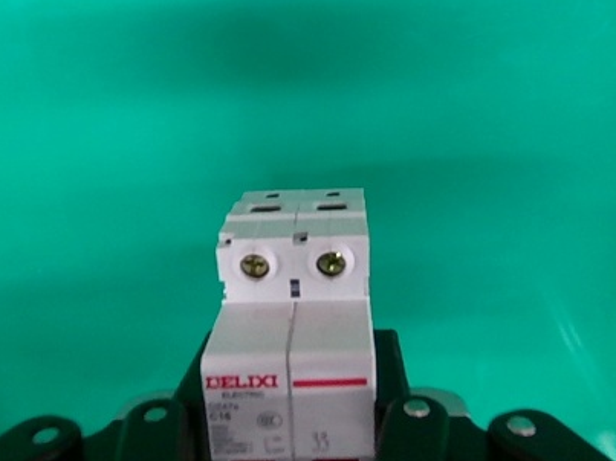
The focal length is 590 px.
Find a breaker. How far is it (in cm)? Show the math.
Pixel: (286, 364)
Endpoints: (205, 349), (373, 349)
Span in pixels = 373 − 205 = 168 px
Actual span ≈ 3.6 cm
Distance = focal length × actual span / span in pixels = 590 × 3.6 / 168 = 12.6 cm
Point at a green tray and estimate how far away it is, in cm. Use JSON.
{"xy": [531, 22], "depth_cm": 18.7}
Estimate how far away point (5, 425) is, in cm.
24.8
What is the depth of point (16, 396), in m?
0.243
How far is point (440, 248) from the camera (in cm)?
21.4
